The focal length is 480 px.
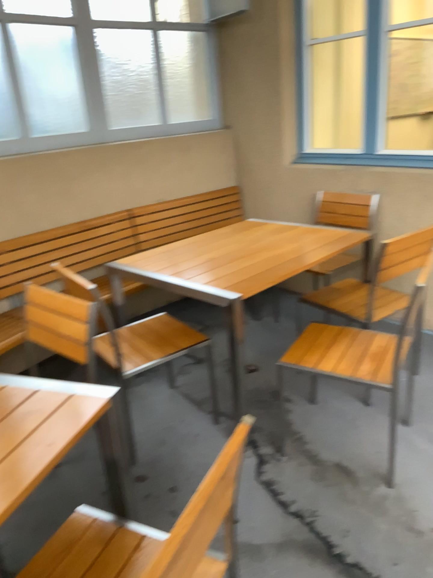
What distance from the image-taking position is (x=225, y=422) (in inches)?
94.3

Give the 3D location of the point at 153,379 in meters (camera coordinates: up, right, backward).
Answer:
(-0.56, -0.36, -2.81)

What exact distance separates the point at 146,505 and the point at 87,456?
1.45 ft

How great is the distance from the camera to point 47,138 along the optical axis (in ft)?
10.2

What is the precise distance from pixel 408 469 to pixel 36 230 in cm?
241

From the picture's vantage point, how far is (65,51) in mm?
3117

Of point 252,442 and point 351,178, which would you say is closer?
point 252,442

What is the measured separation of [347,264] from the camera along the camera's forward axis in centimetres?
284

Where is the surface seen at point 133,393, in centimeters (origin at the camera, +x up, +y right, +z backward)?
(-60, -45, -264)

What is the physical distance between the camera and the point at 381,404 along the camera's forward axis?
2.41 meters

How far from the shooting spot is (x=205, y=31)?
12.5 ft

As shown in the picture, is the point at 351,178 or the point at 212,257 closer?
the point at 212,257

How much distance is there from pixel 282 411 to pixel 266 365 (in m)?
0.46

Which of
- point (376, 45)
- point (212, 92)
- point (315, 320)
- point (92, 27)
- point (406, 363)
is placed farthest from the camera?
point (212, 92)

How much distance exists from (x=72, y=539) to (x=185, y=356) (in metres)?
1.88

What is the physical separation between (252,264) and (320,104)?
7.75 ft

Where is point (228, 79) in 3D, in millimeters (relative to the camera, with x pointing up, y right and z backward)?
(1600, 96, -3803)

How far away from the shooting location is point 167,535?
999mm

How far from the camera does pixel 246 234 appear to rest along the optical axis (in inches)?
112

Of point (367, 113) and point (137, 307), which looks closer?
point (367, 113)

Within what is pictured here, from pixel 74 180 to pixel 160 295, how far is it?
1094 millimetres

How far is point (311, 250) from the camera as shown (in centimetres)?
249

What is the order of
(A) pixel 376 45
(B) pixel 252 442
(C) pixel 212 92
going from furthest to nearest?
(C) pixel 212 92 → (A) pixel 376 45 → (B) pixel 252 442
